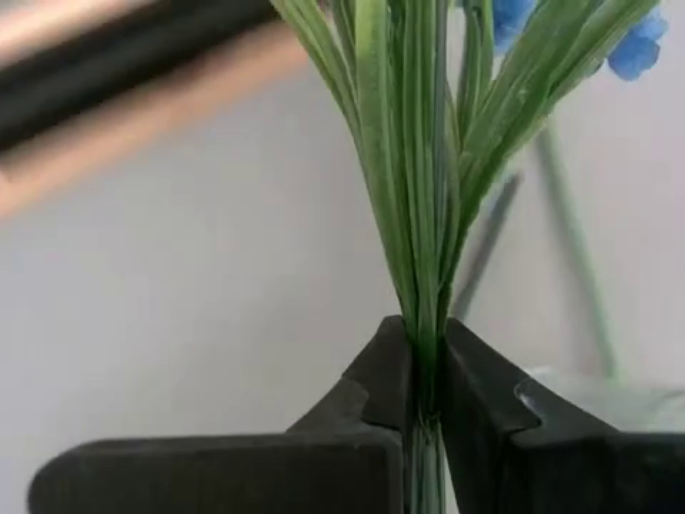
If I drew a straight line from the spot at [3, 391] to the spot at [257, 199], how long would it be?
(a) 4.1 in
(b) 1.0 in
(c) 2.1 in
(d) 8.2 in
(a) 4.1 in
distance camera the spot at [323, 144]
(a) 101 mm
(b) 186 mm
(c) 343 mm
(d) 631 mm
(b) 186 mm
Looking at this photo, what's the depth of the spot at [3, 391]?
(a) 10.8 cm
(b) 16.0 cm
(b) 16.0 cm
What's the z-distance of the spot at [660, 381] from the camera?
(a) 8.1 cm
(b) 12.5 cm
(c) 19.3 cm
(c) 19.3 cm
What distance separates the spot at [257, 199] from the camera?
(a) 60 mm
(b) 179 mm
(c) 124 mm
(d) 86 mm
(b) 179 mm
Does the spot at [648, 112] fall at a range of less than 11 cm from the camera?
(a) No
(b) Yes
(a) No
